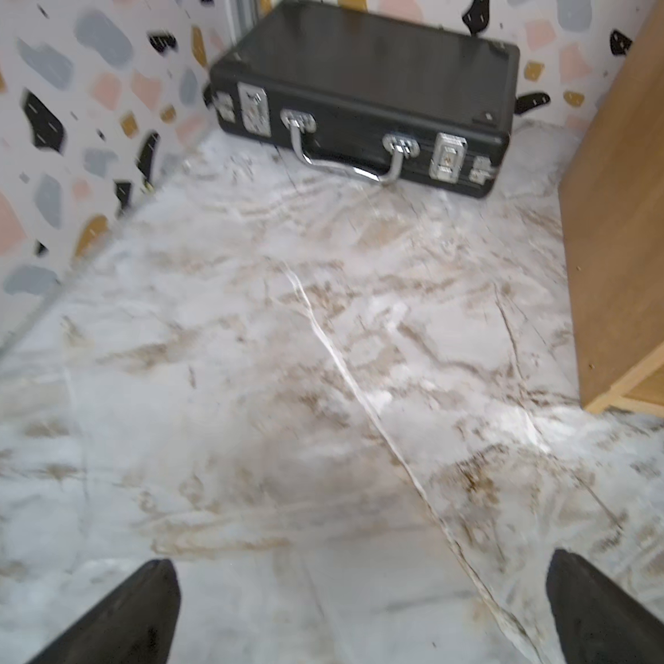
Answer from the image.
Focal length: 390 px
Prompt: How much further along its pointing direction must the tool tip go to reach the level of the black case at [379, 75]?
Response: 14.7 in

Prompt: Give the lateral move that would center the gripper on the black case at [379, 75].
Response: Right: 0.6 in

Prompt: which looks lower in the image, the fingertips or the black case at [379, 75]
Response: The fingertips

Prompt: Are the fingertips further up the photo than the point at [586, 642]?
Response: Yes

